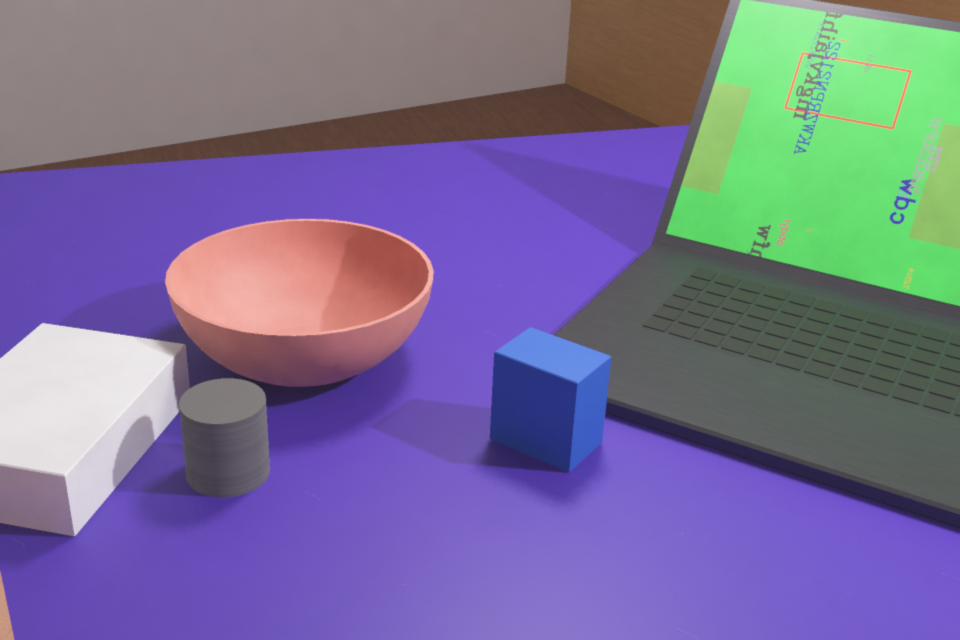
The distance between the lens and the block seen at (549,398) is 655 millimetres.
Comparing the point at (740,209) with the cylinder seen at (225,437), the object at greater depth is the point at (740,209).
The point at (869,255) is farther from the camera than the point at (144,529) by 255 millimetres.
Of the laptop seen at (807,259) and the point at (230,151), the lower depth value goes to the laptop seen at (807,259).
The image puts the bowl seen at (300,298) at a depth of 816 millimetres.
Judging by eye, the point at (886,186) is 867 millimetres from the camera.
